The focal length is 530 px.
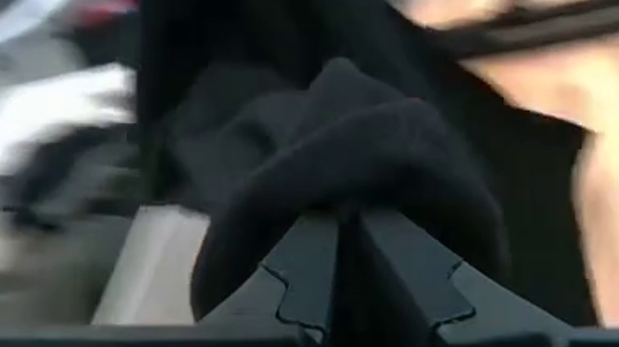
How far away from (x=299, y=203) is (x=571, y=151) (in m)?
0.50

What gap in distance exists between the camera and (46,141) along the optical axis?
569mm

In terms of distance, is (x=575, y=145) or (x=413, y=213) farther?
(x=575, y=145)

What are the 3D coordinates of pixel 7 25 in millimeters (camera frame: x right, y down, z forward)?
(-1063, -522, 1786)

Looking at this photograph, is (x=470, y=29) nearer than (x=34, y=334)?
No

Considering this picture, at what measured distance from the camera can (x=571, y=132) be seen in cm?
54.5

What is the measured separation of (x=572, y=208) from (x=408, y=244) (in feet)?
1.54

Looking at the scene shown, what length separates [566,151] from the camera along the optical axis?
530 mm

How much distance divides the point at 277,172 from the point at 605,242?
47.1 cm

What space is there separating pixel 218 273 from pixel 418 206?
0.144 ft

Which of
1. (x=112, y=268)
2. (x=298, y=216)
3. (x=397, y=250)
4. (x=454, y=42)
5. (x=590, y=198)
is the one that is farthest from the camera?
(x=454, y=42)

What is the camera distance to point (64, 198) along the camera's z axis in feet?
1.66

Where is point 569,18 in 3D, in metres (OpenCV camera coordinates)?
(0.338, -0.202, 0.674)

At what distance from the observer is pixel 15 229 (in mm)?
506

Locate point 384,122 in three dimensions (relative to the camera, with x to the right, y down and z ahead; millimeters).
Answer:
(16, -11, 113)

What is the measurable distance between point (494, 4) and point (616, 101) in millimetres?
250

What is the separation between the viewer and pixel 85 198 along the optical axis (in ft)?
1.61

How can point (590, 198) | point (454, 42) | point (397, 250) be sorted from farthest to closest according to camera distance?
point (454, 42), point (590, 198), point (397, 250)

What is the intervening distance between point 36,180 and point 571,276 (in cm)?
51.9

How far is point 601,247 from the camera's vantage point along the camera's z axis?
0.48m

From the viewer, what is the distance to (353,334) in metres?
0.09

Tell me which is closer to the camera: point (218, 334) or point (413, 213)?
point (218, 334)

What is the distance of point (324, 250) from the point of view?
0.08m
